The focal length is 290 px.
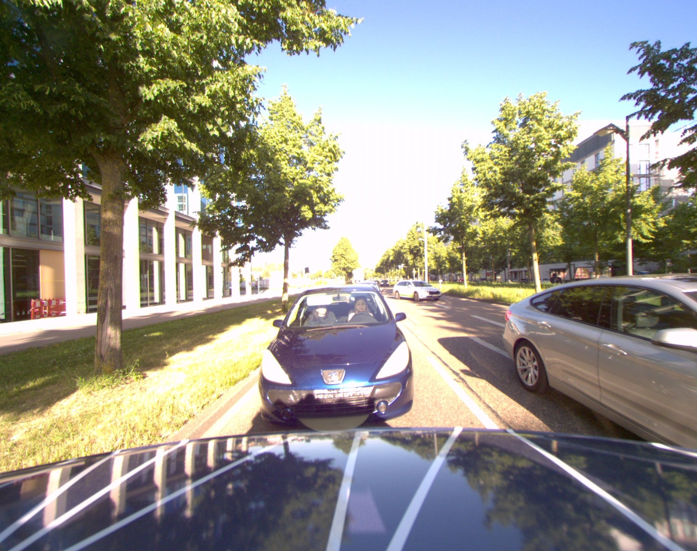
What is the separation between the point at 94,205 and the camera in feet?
14.6

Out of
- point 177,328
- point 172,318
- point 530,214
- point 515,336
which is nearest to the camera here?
point 515,336

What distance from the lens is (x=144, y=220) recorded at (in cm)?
2336

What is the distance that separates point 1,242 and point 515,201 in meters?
23.6

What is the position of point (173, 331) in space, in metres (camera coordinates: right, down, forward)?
(-5.84, 1.87, 10.01)

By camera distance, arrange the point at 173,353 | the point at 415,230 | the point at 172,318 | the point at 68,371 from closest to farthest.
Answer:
the point at 68,371, the point at 173,353, the point at 172,318, the point at 415,230

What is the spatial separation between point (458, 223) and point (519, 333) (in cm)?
2338

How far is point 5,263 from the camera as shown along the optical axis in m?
15.5

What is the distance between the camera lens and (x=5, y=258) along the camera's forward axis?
613 inches

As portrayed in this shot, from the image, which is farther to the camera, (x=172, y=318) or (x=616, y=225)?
(x=616, y=225)

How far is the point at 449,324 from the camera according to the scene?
999 cm

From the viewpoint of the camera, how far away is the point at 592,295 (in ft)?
9.95

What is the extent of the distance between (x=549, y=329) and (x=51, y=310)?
71.3 feet

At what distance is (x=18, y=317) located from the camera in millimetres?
14977

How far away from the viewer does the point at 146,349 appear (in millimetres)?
7642

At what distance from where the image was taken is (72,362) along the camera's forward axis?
6537 millimetres

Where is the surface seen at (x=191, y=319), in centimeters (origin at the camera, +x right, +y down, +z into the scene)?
(-761, 215, 1453)

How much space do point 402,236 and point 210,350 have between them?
164 ft

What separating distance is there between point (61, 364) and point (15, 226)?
14.0 meters

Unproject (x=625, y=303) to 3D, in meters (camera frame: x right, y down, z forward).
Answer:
(2.54, 0.25, 2.54)

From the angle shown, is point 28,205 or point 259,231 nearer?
point 28,205

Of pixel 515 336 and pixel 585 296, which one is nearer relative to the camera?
pixel 585 296

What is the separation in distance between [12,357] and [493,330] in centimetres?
1270
